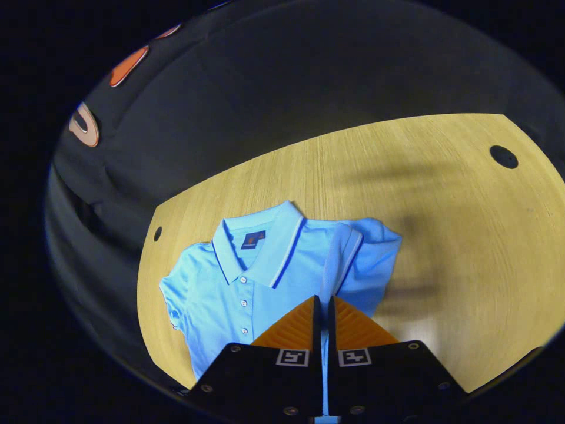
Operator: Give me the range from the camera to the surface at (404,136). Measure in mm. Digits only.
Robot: 227
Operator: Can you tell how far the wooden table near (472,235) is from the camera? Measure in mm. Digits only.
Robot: 117
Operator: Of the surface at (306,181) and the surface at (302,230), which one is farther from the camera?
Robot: surface at (306,181)
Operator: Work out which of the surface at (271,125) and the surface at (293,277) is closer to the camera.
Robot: surface at (293,277)
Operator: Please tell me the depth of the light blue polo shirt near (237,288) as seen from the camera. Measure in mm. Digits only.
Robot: 234
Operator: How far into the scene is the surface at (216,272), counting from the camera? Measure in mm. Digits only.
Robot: 271
